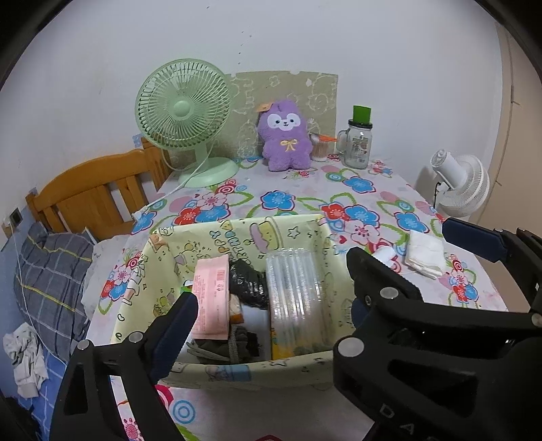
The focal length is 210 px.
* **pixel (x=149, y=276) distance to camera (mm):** 190
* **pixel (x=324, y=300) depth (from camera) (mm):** 187
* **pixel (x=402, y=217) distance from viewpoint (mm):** 385
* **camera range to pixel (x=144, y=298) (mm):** 170
